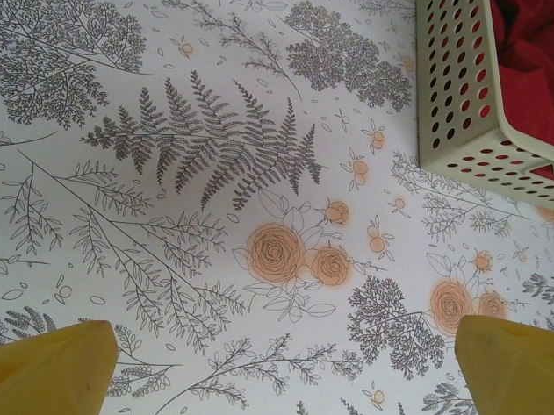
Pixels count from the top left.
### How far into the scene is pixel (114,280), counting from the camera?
Approximately 19.1 cm.

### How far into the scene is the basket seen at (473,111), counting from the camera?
Approximately 23.4 cm.

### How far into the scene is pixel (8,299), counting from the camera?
Approximately 17.3 cm.

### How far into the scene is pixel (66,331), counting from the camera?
Approximately 8.4 cm.

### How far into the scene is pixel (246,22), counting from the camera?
Approximately 27.1 cm.

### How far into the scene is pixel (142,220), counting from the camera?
Approximately 20.4 cm.

